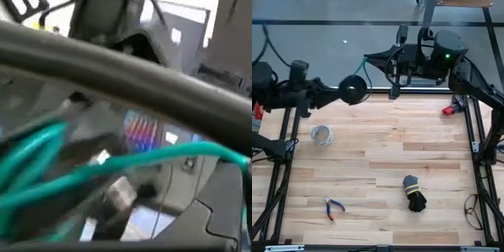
ok so the surface at (120,14) and the surface at (159,46), which one is further away from the camera in this shot
surface at (120,14)
ok so the surface at (238,29) and the surface at (170,185), which one is further away from the camera in this shot
surface at (238,29)
ok so the surface at (220,1) and the surface at (99,31), which one is further away from the camera in this shot
surface at (220,1)
Tell me how far into the scene the surface at (219,231) sits, measured from the camera. Measure in millimetres. Roughly is fine. Leave out the unit.
59
How far off is the surface at (170,185) from the surface at (99,31), in millimetres? Roughly is fine. Leave out the unit.
751
